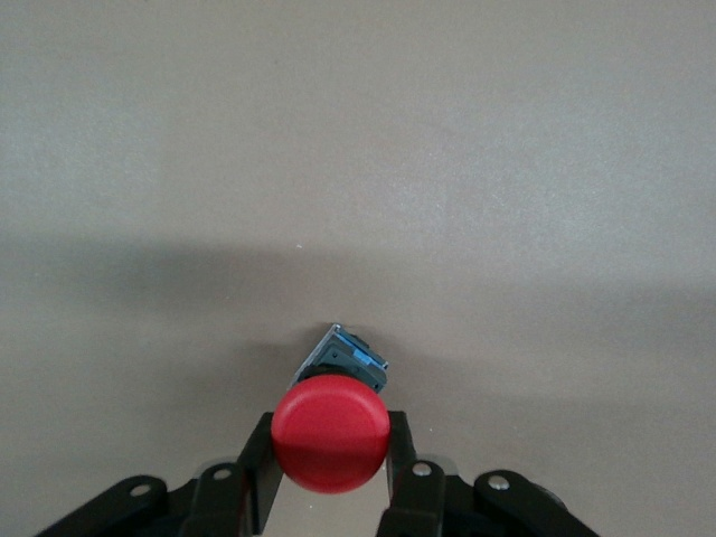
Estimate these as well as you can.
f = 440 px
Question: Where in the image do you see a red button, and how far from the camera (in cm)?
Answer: (331, 435), 13.4 centimetres

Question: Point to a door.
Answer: There isn't a door in this view.

